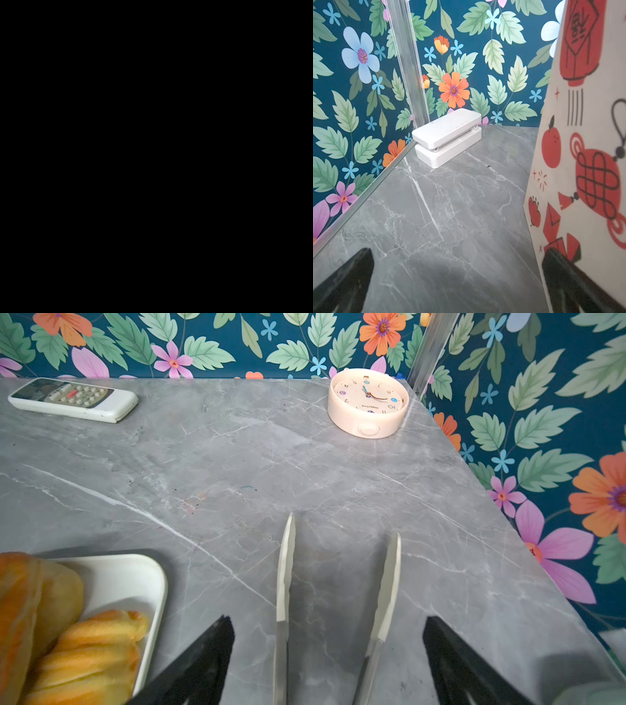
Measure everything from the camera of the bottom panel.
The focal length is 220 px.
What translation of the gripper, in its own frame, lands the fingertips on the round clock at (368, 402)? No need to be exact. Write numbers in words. seven centimetres right, seven centimetres up, thirty centimetres forward
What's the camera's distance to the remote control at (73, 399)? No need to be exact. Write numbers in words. twenty-eight centimetres
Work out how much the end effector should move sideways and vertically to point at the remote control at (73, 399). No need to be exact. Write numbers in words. thirty-two centimetres left, seven centimetres up
